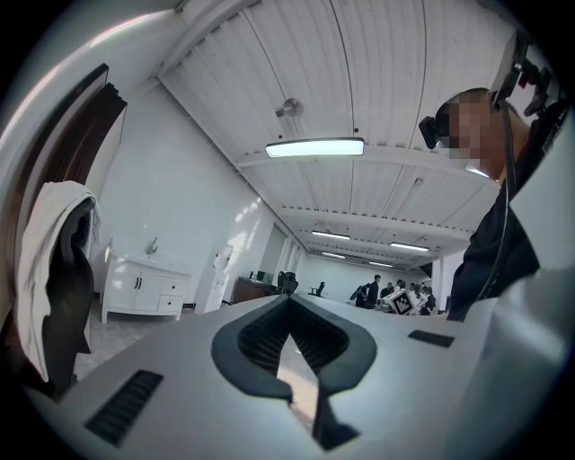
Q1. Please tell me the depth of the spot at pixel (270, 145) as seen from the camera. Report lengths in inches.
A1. 62.3 inches

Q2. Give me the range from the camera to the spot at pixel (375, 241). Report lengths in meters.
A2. 4.388 meters

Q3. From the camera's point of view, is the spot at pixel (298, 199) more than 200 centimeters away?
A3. Yes

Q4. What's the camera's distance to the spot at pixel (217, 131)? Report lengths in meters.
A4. 1.822 meters

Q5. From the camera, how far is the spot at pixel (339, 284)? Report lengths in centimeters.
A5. 505.4 centimeters

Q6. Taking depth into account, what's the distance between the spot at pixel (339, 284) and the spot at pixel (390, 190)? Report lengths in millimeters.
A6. 4167 millimeters

